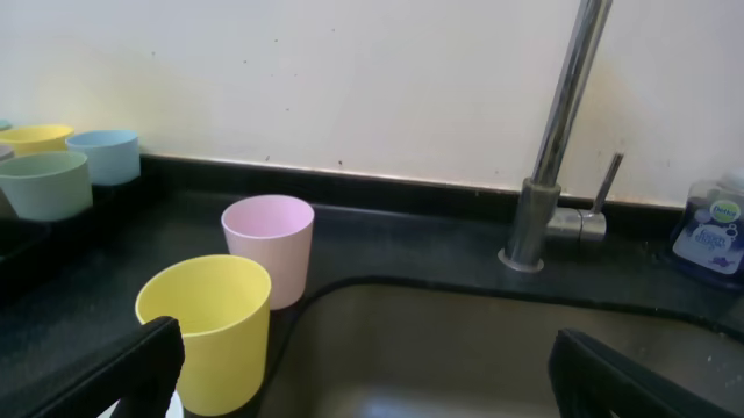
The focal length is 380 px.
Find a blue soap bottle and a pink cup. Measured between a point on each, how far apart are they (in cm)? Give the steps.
Blue soap bottle: at (710, 232), depth ≈ 40.9 cm
Pink cup: at (267, 243), depth ≈ 29.2 cm
Difference in the image plane ≈ 44.7 cm
Depth difference = 40.9 − 29.2 = 11.7 cm
Total distance = √(difference in the image plane² + depth difference²) = √(44.7² + 11.7²) = 46.2 cm
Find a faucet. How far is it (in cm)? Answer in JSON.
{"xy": [558, 138], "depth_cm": 35.4}
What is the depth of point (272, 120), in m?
0.500
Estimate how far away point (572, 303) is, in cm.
36.9
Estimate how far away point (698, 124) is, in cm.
44.9
